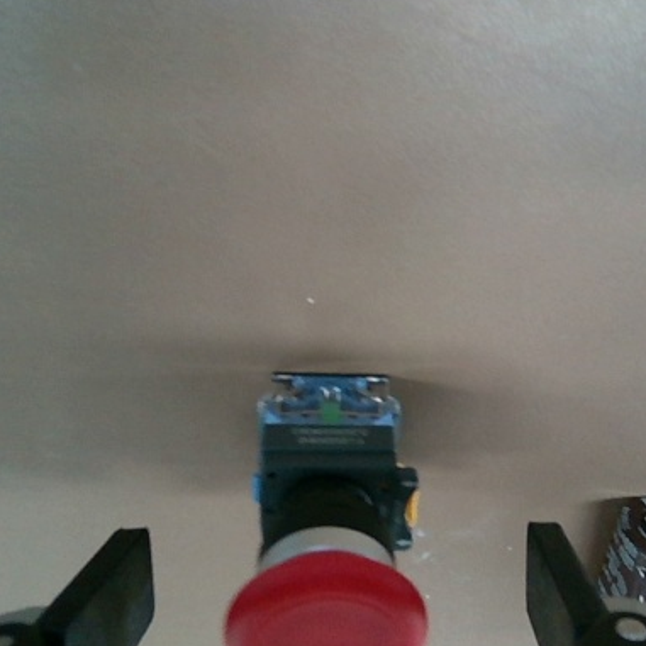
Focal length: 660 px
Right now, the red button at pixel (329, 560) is 4.6 cm from the gripper tips.
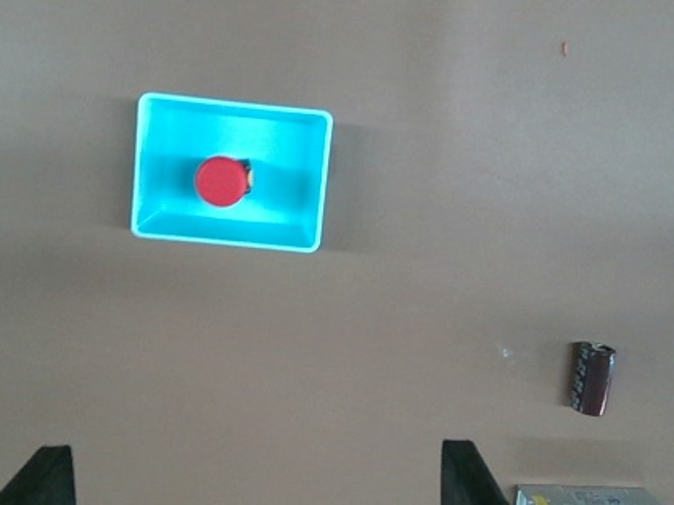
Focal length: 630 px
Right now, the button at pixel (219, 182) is 31.6 cm from the gripper tips.
